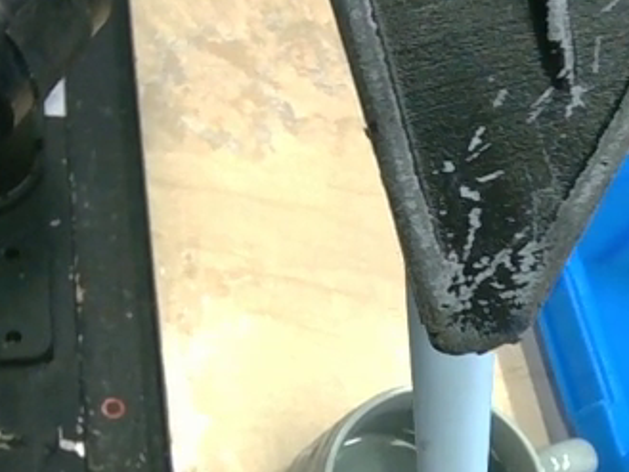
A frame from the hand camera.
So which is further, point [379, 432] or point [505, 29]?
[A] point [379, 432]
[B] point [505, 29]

A

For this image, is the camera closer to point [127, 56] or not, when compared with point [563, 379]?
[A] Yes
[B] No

B

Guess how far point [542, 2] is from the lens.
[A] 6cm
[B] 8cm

B

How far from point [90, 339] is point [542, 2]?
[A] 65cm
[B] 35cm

B

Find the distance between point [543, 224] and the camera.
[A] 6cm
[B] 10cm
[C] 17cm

B

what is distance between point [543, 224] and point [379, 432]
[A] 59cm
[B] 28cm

B

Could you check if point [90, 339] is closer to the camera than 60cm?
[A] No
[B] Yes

B

